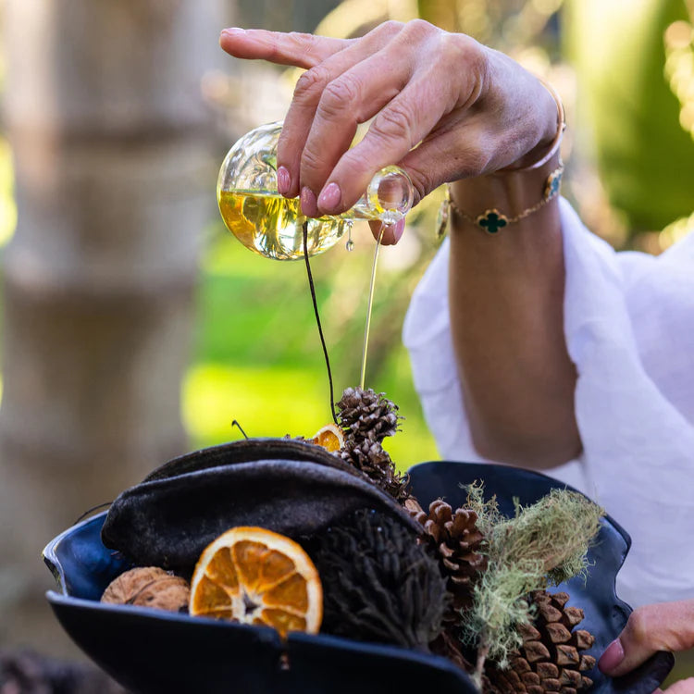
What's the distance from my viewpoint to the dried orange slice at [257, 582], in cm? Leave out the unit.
59.1
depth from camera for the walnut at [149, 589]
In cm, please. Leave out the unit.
61.0
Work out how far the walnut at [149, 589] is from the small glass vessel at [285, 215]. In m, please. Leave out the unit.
0.229
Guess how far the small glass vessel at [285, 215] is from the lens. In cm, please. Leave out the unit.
73.6
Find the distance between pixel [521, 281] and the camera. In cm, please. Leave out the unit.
97.1
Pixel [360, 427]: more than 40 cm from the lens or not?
Yes
